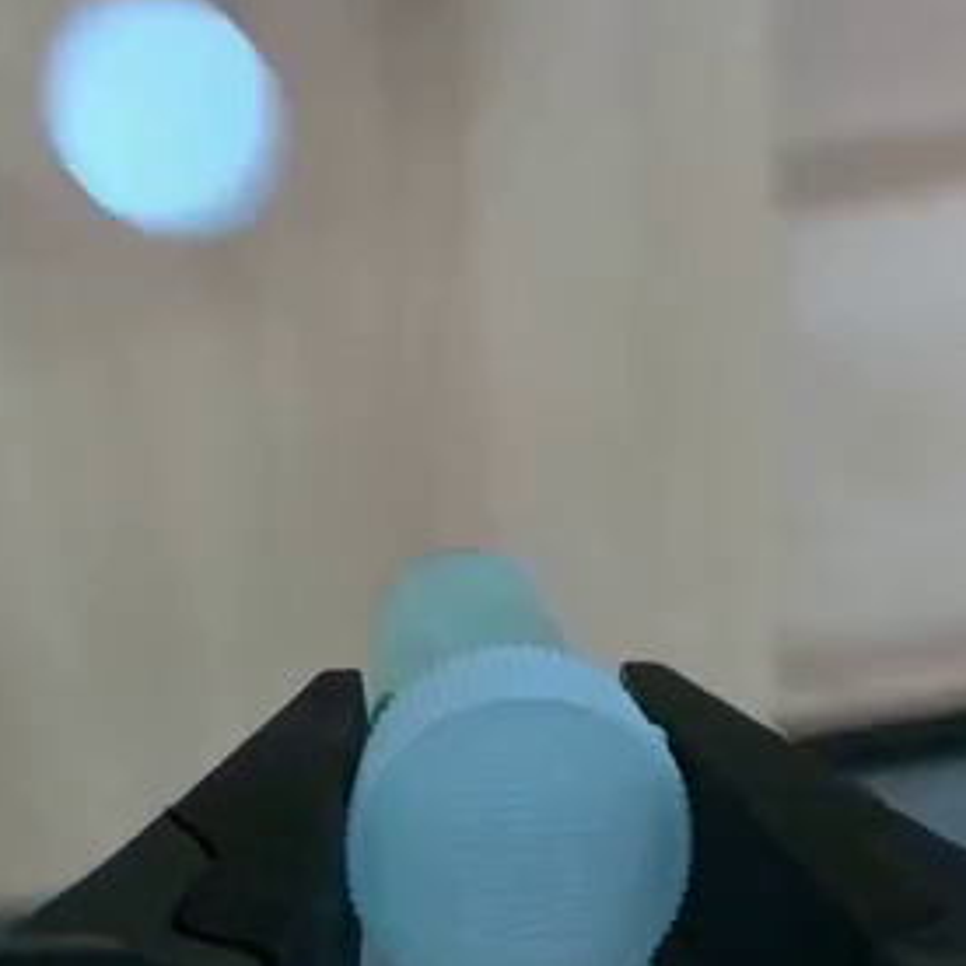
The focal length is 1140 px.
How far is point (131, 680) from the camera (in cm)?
22.6
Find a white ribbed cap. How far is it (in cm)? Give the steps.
Location: (519, 841)
Endpoints: (348, 833), (687, 833)
Apparent size = 687 - 348 = 339 px
True size ≈ 2.4 cm
Depth = focal length · true size / apparent size = 1140 · 2.4 / 339 = 8.1 cm
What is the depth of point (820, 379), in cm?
25.9
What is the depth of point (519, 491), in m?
0.217
